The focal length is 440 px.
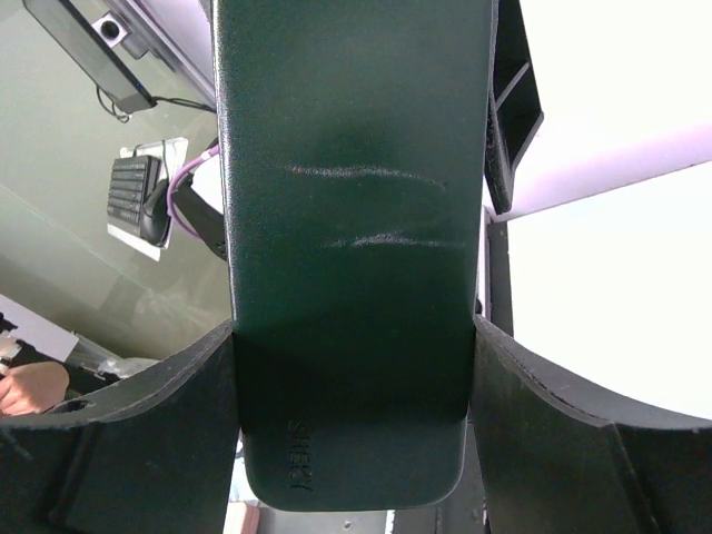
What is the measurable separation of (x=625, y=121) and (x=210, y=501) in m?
0.74

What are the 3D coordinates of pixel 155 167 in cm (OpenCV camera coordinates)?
(-37.5, -18.6, 78.6)

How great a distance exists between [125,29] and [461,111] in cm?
76.0

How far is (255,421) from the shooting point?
0.417 feet

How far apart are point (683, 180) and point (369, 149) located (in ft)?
2.25

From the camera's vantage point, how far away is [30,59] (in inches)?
35.65

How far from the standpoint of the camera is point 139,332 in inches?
67.93

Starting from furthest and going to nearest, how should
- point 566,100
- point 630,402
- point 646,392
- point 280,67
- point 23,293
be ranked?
point 23,293
point 566,100
point 646,392
point 280,67
point 630,402

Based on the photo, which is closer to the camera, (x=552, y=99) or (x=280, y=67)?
(x=280, y=67)

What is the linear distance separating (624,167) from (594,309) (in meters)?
0.27

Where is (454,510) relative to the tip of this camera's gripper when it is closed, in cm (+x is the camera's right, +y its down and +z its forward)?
(11.2, 26.8, 36.2)

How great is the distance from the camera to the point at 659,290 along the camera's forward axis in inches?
21.14

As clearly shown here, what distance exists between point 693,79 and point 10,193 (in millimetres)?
1565

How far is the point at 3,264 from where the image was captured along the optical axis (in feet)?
4.87

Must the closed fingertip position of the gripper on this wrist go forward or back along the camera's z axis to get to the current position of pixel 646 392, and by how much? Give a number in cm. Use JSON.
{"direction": "forward", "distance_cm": 32.6}

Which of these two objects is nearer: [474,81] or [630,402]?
[630,402]

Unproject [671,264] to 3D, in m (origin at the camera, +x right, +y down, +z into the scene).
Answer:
(0.396, -0.007, 0.550)

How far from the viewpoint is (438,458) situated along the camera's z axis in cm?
13.7

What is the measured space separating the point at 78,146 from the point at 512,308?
1052mm

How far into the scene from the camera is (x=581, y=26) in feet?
1.84

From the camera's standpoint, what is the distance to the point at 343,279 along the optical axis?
0.12m

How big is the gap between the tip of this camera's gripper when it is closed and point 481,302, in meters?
0.55

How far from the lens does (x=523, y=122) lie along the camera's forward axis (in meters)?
0.18

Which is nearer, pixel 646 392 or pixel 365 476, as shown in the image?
pixel 365 476

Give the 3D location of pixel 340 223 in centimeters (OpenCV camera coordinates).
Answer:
(-0.5, -1.3, 11.7)

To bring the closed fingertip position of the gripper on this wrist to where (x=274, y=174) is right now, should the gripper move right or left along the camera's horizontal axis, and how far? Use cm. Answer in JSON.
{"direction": "left", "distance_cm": 2.2}

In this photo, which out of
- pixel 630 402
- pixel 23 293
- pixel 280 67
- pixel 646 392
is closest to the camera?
pixel 630 402
